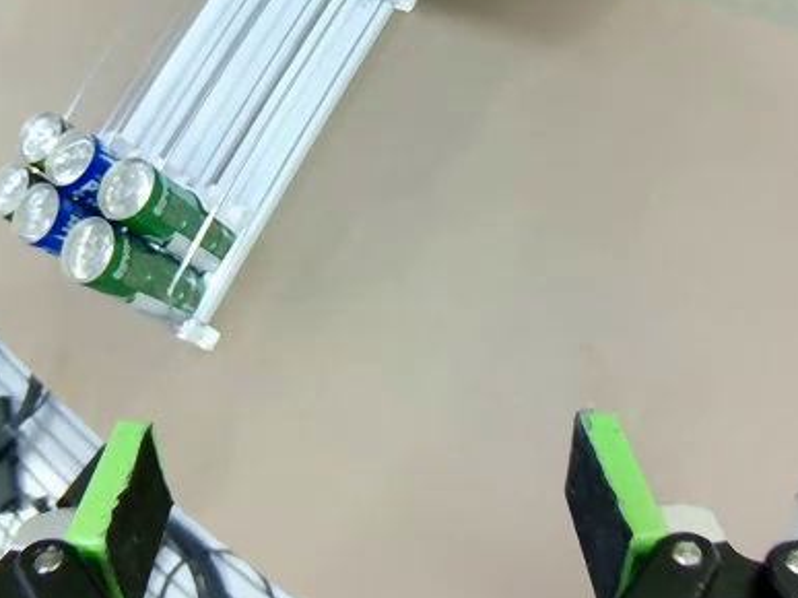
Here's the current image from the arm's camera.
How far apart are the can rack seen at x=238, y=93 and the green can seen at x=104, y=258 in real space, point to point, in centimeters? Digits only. 25.0
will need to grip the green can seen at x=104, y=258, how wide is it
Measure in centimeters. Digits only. 4.7
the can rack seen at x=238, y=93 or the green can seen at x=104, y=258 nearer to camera green can
